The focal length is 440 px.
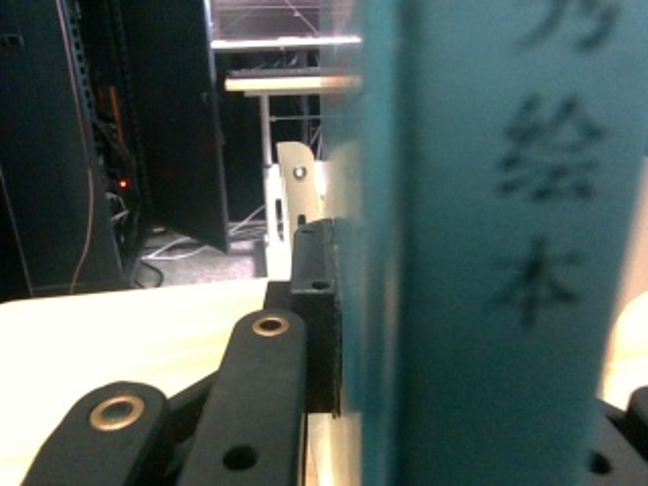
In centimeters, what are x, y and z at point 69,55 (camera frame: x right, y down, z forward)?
(-68.4, -50.4, 115.3)

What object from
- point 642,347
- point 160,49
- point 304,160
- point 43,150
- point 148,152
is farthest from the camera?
point 148,152

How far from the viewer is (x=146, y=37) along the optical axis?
1.632 m

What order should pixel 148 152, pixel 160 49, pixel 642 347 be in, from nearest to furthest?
pixel 642 347, pixel 160 49, pixel 148 152

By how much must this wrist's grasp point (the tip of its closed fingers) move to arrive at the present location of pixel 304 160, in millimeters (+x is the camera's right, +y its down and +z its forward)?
(-21, -64, 193)

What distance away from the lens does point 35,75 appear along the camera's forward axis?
1.149m

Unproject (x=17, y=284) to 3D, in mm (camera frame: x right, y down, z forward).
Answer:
(-907, 123, 1263)

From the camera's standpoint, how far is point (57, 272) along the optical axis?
4.323 ft

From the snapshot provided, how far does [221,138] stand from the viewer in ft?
5.081

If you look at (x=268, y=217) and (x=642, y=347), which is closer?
(x=642, y=347)

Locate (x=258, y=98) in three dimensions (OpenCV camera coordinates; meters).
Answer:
(-0.280, -0.615, 1.854)

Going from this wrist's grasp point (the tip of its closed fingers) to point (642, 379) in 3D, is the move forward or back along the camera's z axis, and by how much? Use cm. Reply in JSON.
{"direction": "forward", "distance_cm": 21.9}

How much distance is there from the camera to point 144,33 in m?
1.630

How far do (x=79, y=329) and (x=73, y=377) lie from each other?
2.66 inches

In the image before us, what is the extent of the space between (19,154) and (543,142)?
57.28 inches

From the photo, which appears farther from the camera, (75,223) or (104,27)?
(104,27)

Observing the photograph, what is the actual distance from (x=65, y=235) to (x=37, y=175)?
191 mm

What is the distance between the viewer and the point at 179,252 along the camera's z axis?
1951 millimetres

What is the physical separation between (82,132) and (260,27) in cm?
78.2

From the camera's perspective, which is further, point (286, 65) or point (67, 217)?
point (286, 65)

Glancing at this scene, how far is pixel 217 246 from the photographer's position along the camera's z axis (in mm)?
1735

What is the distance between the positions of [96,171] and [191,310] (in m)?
1.075

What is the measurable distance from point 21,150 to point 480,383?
4.756 feet

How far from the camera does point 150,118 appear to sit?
177.6 cm

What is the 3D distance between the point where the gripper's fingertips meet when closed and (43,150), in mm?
1376

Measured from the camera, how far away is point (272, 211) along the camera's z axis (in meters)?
1.885

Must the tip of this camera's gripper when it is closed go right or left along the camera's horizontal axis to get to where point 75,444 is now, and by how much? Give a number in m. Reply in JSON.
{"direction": "left", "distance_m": 0.041}
